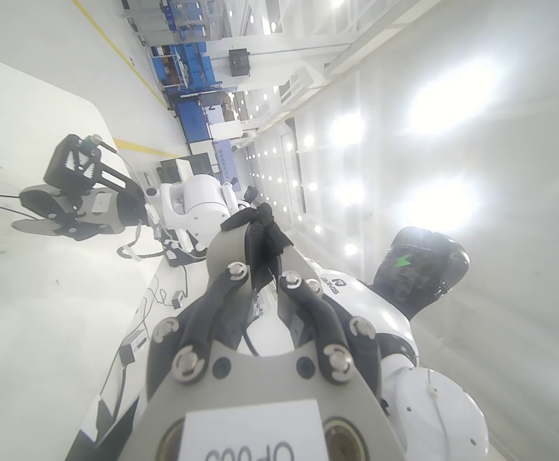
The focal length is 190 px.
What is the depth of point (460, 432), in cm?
27.2
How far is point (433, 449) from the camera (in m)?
0.269
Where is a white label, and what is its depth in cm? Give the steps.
Pixel: (257, 429)
Edge pixels: (181, 430), (322, 430)
Size in the image = 322 - 181 = 141 px
True size ≈ 3.6 cm
Depth = focal length × true size / size in the image = 190 × 3.6 / 141 = 4.9 cm
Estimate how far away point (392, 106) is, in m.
3.656
